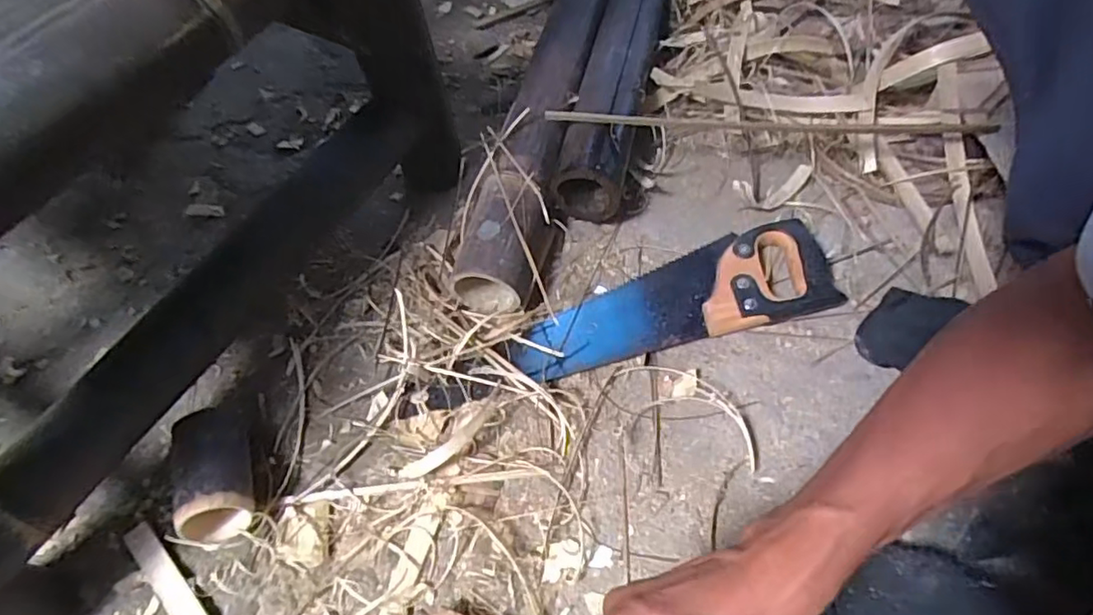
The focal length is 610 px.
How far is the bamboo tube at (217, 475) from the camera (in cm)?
53.6
